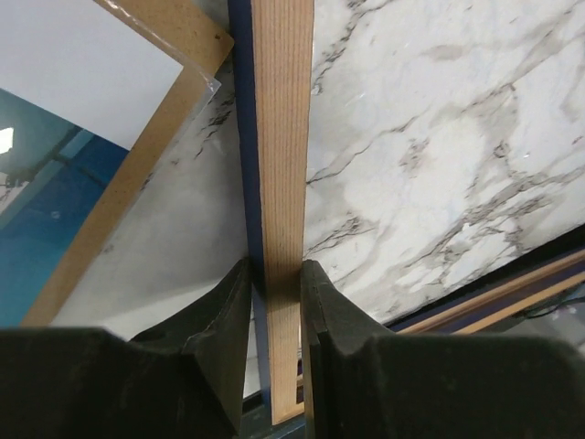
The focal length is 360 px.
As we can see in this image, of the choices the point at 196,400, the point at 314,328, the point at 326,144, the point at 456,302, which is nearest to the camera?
the point at 196,400

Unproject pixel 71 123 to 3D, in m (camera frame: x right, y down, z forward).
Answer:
(-0.054, -0.025, 0.086)

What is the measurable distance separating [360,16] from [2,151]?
10.3cm

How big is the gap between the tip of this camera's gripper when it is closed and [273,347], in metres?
0.04

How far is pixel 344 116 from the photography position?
0.417ft

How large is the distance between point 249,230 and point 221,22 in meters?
0.07

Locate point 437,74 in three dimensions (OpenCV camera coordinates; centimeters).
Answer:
(5.4, -5.6, 13.4)

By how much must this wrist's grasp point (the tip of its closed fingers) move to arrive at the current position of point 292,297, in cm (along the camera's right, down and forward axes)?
(0.6, 1.2, -0.2)

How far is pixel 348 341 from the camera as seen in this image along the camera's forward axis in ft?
0.23

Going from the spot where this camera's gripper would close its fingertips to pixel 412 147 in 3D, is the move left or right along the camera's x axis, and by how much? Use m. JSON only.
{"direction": "right", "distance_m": 0.057}

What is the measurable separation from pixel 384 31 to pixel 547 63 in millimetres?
95

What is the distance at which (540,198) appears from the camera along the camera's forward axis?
238mm

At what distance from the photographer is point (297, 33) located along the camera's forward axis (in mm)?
86

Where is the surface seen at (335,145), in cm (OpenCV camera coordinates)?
(1.5, -2.9, 13.3)

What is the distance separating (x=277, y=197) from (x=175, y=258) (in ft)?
0.16

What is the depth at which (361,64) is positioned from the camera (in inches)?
4.61

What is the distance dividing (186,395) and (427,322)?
231 millimetres

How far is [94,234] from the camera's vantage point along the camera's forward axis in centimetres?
10.7

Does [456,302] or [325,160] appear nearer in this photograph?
[325,160]

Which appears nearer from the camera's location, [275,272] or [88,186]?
[88,186]

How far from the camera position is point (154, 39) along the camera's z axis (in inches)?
3.34

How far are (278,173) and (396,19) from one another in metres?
0.06

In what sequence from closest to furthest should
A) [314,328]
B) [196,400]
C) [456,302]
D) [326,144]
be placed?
[196,400] < [314,328] < [326,144] < [456,302]

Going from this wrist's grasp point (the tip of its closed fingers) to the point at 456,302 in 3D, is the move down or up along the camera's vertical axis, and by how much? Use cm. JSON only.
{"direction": "down", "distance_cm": 4.0}

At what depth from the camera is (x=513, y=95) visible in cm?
16.1

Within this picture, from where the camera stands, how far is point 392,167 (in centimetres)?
15.5

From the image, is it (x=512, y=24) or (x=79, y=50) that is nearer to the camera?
(x=79, y=50)
